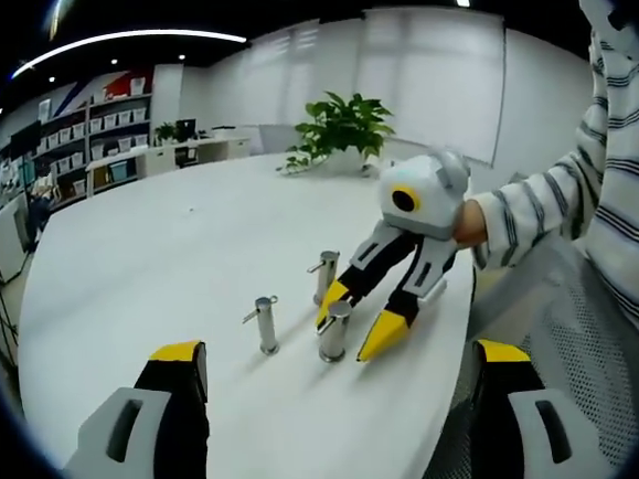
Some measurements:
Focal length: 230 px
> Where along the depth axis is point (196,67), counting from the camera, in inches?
156.5 inches
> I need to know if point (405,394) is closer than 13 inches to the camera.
Yes
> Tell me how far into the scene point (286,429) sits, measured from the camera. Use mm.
136 millimeters
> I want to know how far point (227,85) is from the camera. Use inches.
147.6 inches
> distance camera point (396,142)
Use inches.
92.4 inches
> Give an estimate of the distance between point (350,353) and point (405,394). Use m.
0.069 meters
